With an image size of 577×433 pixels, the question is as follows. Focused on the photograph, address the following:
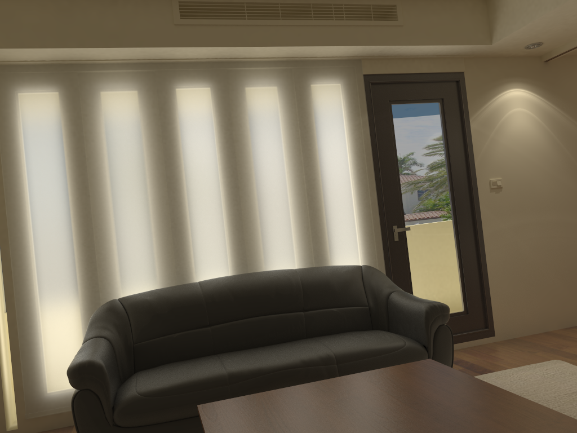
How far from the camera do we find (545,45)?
4493 millimetres

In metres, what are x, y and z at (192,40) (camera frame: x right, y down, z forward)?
(-0.69, -1.27, 3.61)

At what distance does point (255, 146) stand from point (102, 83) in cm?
122

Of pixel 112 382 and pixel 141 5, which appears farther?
pixel 141 5

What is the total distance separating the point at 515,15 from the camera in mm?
4004

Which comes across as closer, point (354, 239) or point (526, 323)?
point (354, 239)

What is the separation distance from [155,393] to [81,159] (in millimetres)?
1835

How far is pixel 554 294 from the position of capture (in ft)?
15.4

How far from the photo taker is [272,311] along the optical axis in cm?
353

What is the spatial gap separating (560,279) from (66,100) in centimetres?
457

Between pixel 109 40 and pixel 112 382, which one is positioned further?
pixel 109 40

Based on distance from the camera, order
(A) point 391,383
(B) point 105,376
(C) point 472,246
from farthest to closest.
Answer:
(C) point 472,246, (B) point 105,376, (A) point 391,383

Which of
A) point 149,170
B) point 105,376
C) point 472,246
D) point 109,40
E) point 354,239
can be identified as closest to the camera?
point 105,376

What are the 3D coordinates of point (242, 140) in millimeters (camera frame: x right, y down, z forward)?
(-368, -605, 3960)

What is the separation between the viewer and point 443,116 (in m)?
4.53

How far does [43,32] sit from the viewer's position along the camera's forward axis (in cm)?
335

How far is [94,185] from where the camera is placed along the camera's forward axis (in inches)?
144

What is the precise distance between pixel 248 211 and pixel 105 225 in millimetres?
1069

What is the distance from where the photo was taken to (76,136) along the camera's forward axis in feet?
11.9

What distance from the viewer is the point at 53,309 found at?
3537mm

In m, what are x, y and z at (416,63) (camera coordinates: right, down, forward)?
(1.13, -1.35, 4.42)

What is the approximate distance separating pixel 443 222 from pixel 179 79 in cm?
257

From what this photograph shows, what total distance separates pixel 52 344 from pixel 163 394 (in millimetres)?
1273
